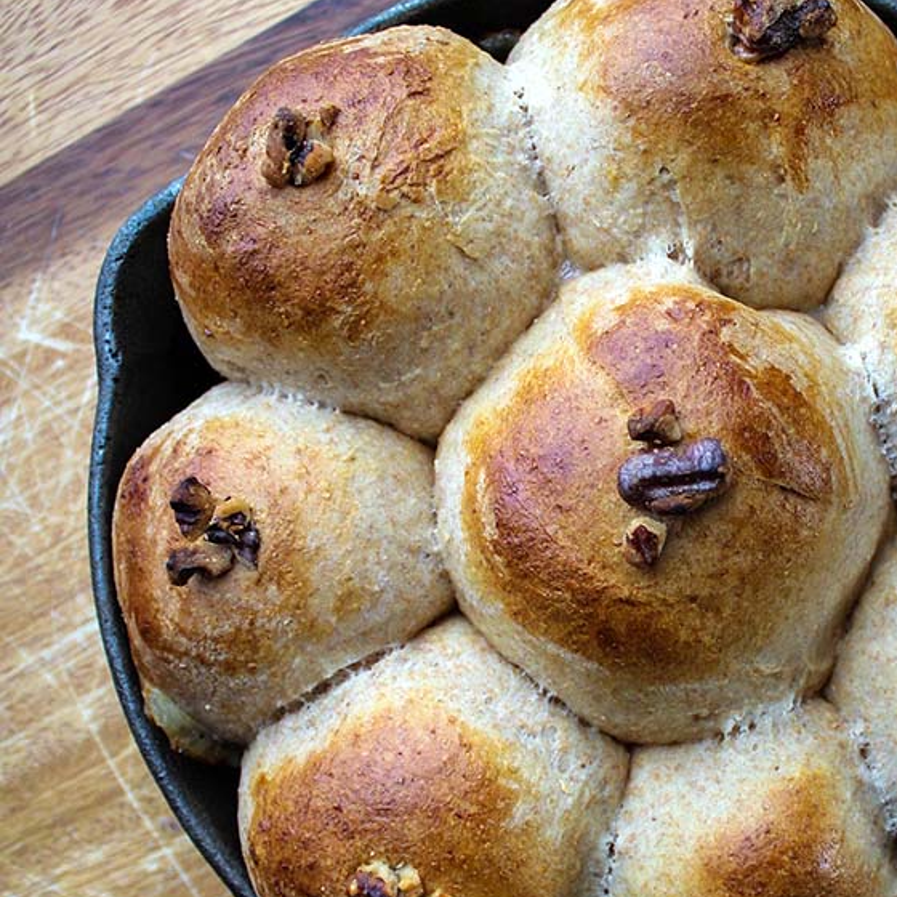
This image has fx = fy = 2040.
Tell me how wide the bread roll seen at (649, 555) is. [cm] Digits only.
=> 8.5
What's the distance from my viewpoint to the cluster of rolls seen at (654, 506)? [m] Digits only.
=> 0.354
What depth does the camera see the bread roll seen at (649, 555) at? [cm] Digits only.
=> 35.5
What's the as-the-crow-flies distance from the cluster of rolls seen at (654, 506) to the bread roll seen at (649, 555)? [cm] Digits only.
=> 0.8
